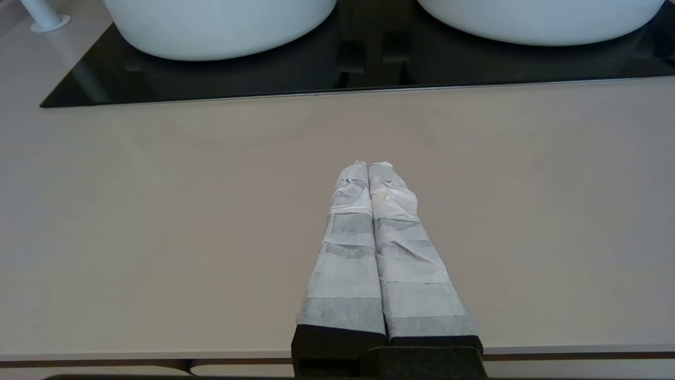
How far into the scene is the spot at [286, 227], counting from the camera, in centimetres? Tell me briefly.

Close to 28 centimeters.

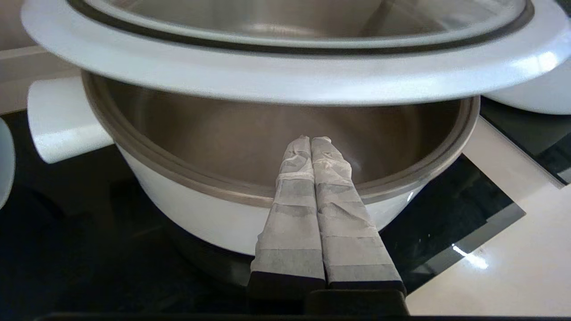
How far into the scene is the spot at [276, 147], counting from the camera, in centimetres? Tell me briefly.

Close to 31 centimeters.

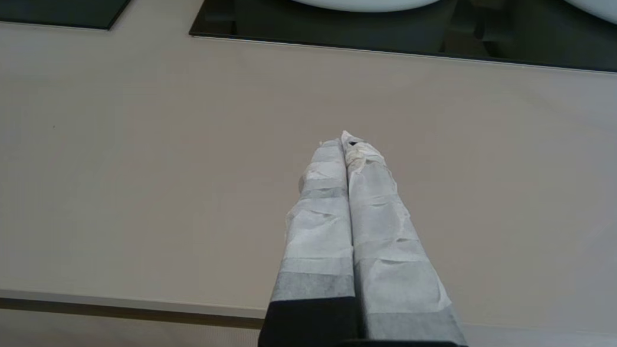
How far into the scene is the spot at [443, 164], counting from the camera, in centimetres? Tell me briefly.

Close to 28 centimeters.

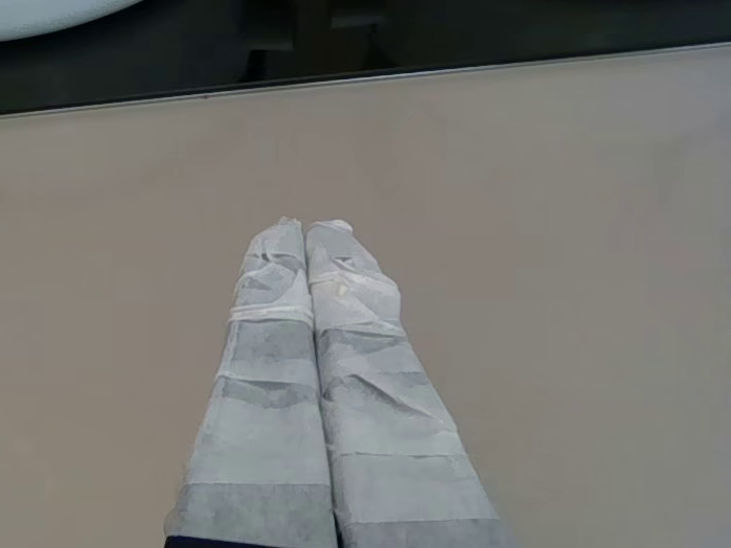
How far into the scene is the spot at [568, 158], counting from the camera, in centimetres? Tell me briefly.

Close to 36 centimeters.

